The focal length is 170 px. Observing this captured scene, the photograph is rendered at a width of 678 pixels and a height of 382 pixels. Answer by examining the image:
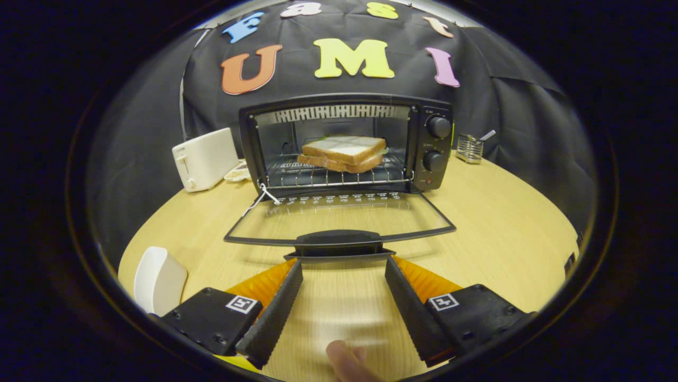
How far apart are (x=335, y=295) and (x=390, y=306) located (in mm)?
51

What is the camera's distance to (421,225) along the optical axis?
0.719 ft

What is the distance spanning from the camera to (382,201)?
291mm

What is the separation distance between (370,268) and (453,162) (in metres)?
0.53

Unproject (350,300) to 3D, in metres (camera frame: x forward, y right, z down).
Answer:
(0.128, 0.007, 0.104)

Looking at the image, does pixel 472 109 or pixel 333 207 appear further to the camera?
pixel 472 109

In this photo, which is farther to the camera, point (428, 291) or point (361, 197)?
point (361, 197)

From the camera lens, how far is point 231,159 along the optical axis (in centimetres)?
45.1

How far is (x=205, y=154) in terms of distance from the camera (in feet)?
1.07

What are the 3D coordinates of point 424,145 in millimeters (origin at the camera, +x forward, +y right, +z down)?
(231, 123, -91)

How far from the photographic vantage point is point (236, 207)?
0.30 metres

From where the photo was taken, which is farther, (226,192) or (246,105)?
(246,105)

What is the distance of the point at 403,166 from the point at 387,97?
0.13 metres

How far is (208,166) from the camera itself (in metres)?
0.34

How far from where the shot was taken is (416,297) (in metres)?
0.08

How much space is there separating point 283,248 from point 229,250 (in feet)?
0.28

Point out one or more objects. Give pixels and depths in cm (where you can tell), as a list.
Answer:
- black handle [338, 243]: 14.6 cm
- wire rack [318, 178]
- white pop-up toaster [204, 157]: 32.1 cm
- small wire basket [469, 147]
- toaster oven [347, 143]

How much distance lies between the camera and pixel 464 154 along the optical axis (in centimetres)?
46.7
